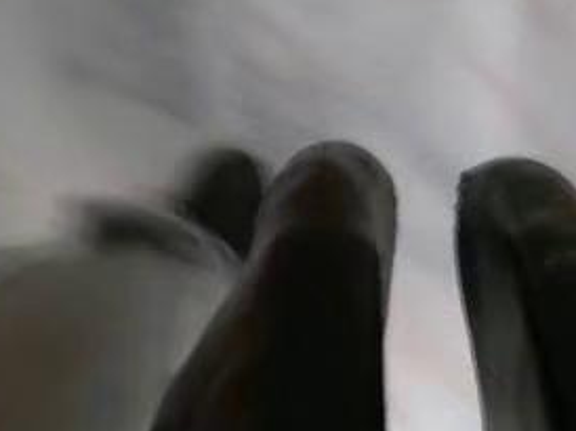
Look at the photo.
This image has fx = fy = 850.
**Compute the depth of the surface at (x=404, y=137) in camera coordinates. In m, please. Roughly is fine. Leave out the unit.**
0.62

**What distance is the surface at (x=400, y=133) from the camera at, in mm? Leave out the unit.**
622

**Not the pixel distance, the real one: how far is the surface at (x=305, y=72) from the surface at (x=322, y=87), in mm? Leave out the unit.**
17

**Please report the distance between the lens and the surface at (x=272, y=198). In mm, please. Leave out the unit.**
87

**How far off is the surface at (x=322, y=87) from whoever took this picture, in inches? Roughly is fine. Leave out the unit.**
24

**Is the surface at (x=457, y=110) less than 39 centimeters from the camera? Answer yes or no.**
no

